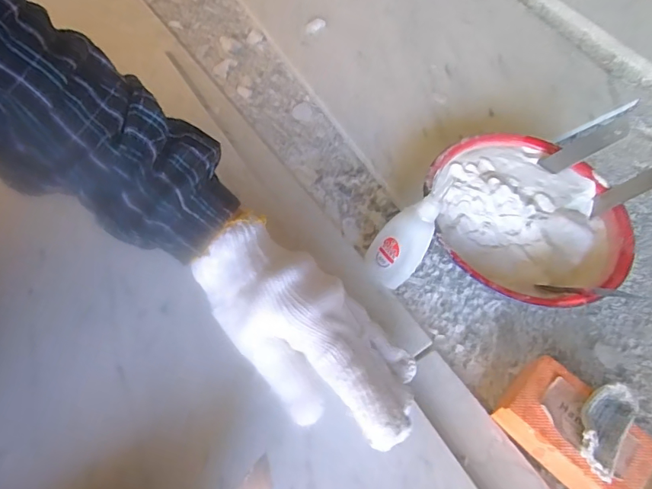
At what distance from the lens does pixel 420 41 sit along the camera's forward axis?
0.54m

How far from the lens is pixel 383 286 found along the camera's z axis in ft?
1.30

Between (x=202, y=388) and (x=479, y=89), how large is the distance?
40.8cm

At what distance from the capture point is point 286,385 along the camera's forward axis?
30.5 cm

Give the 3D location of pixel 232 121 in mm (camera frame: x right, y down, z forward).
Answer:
(-94, -123, 471)

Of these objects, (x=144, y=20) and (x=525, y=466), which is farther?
(x=144, y=20)

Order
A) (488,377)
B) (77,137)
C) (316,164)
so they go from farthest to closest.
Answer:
(316,164) > (488,377) > (77,137)

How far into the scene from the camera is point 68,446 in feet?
1.01

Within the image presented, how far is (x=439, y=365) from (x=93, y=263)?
28.3 cm

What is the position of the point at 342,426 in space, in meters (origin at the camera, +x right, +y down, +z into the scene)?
(0.011, 0.123, 0.325)

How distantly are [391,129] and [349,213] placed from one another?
0.359 ft

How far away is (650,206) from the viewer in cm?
47.9

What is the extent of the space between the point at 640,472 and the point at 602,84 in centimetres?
39.7

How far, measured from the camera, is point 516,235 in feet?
1.35

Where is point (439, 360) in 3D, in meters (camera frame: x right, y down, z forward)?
(0.086, 0.089, 0.374)

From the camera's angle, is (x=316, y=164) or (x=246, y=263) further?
(x=316, y=164)

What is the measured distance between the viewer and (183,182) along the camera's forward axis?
0.30 m

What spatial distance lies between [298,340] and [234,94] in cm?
30.8

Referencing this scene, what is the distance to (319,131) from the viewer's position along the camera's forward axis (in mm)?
491

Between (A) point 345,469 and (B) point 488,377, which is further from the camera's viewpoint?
(B) point 488,377

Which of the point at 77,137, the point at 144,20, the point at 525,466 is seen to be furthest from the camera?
the point at 144,20

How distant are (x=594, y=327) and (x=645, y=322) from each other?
0.149ft

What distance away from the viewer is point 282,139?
479 millimetres
